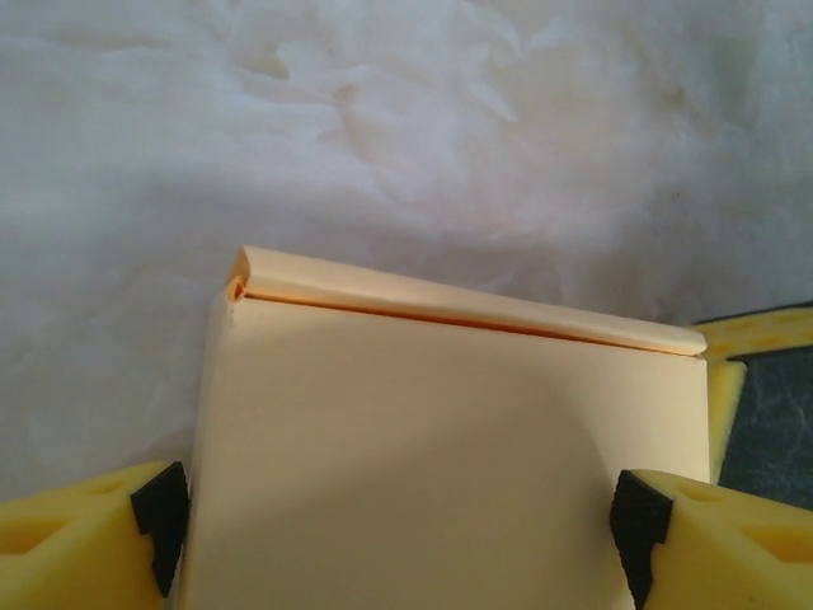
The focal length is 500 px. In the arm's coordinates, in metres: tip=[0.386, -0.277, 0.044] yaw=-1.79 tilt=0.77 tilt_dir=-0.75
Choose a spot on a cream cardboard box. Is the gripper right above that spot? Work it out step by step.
Cream cardboard box: pixel (413, 445)
Going straight down, the gripper lands at: (402, 491)
Offset right in the picture ≈ -0.004 m
Offset up in the picture ≈ 0.009 m
Picture right, in the arm's axes = (cos(yaw), sin(yaw)) = (cos(-1.79), sin(-1.79)) = (-0.217, -0.976)
Picture up, in the arm's axes = (-sin(yaw), cos(yaw)) = (0.976, -0.217)
Move = offset right * picture right + offset up * picture up = -0.004 * (-0.217, -0.976) + 0.009 * (0.976, -0.217) = (0.010, 0.002) m
Goal = tip + move = (0.386, -0.277) + (0.010, 0.002) = (0.396, -0.275) m
Length of the move = sqrt(0.010^2 + 0.002^2) = 0.010 m
Lined up (within 0.02 m)? 0.010 < 0.02, so yes
